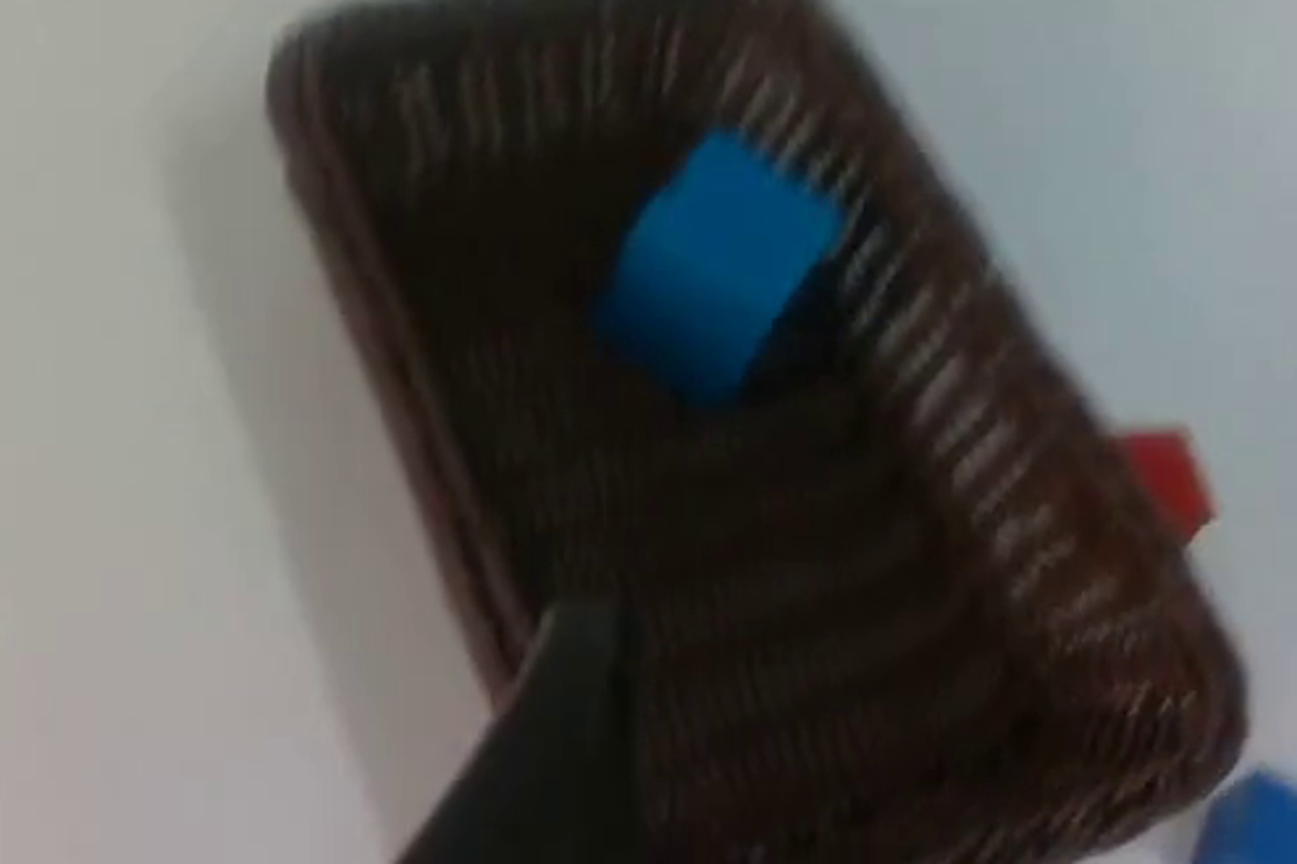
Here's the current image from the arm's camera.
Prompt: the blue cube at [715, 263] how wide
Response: 5.0 cm

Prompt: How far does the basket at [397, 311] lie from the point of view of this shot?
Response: 42.3 cm

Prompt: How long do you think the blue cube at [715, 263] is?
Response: 7.2 cm

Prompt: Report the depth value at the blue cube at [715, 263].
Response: 45.7 cm

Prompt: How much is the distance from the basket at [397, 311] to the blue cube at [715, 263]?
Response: 9.3 cm

